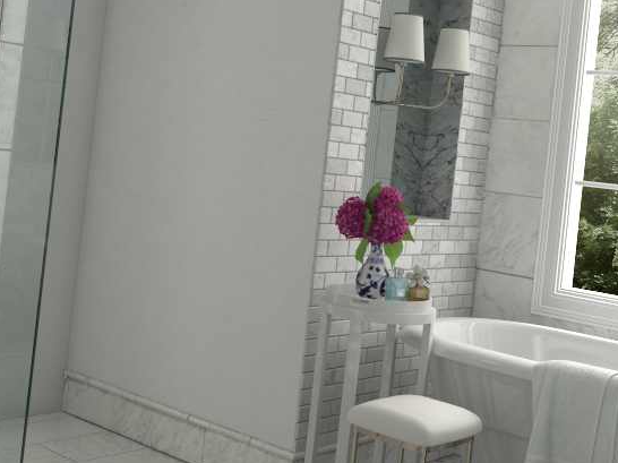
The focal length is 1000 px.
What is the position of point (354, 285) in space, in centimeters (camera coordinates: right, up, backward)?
(19, -22, -406)

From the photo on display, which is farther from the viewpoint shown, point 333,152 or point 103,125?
point 103,125

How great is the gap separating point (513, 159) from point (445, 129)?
0.37 m

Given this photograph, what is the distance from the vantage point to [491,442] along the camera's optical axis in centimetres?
379

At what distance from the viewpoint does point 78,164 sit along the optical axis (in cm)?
503

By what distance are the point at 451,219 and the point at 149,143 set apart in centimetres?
147

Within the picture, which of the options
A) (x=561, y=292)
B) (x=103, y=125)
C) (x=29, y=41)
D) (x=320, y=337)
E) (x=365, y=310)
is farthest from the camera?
(x=103, y=125)

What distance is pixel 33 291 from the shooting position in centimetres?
321

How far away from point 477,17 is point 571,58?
487mm

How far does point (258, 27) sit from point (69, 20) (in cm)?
128

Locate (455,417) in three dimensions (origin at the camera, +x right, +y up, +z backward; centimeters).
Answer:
(49, -62, -341)

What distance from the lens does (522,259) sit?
4800 millimetres

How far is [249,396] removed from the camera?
431 cm

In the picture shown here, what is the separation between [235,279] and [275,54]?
976mm

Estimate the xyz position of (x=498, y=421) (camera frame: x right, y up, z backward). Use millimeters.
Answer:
(697, -694, -3724)

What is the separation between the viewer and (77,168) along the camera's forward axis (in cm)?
503

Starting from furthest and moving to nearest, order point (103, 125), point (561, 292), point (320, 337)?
1. point (103, 125)
2. point (561, 292)
3. point (320, 337)

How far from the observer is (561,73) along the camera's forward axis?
15.2ft

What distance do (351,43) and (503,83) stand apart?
1.14m

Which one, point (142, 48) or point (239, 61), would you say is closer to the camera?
point (239, 61)

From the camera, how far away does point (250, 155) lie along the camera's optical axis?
170 inches

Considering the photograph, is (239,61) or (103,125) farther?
(103,125)

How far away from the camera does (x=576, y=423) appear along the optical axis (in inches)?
133
